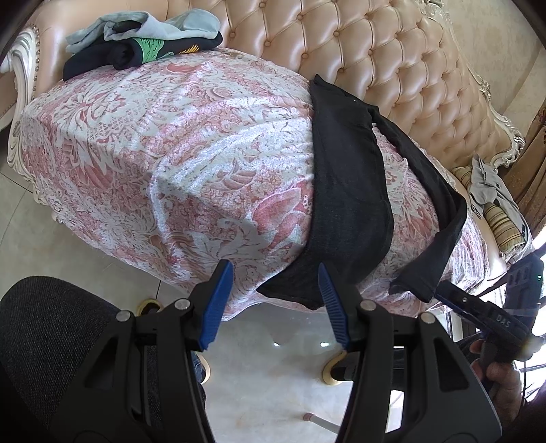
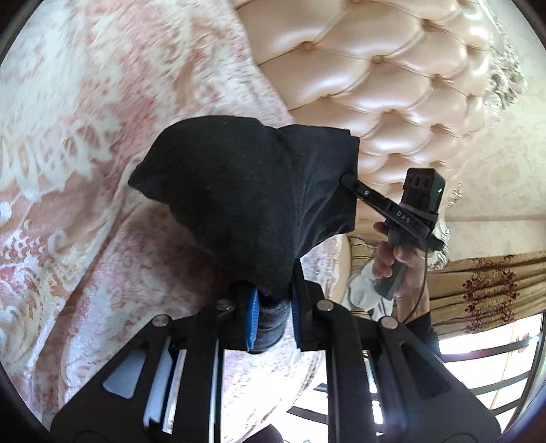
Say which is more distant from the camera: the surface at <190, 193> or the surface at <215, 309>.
The more distant is the surface at <190, 193>.
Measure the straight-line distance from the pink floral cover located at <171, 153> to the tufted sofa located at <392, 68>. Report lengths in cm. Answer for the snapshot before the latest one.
72.5 centimetres or so.
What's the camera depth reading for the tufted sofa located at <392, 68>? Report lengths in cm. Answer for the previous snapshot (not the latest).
That's 49.3 centimetres.
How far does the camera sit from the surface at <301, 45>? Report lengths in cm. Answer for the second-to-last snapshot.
49.6 centimetres.
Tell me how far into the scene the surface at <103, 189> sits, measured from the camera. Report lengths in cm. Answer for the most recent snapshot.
Approximately 10.3 centimetres.
